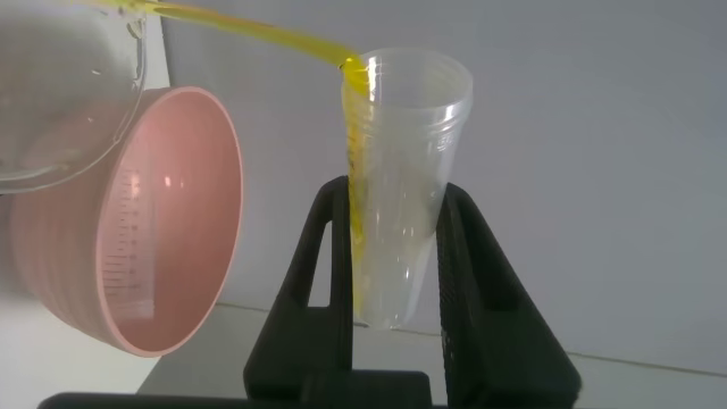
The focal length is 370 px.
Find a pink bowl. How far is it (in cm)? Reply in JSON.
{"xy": [185, 130], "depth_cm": 23.8}
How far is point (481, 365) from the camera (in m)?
0.068
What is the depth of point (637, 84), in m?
0.265
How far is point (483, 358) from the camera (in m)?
0.069
